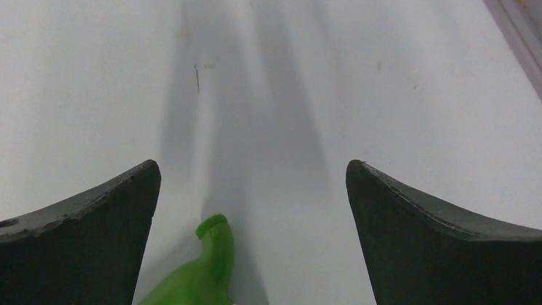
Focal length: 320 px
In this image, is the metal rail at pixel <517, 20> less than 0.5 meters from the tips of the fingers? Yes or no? Yes.
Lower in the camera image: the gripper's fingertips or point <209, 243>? Point <209, 243>.
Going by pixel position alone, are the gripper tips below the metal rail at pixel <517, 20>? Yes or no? Yes.
